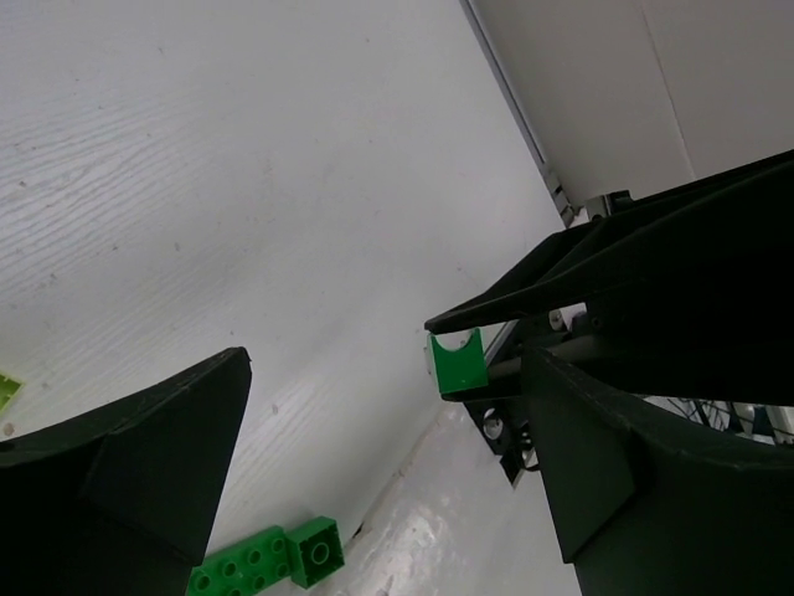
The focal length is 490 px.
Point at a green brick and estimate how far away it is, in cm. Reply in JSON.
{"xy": [313, 543], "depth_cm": 31.4}
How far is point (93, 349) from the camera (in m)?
0.27
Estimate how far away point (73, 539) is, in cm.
7.2
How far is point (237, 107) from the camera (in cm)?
34.3
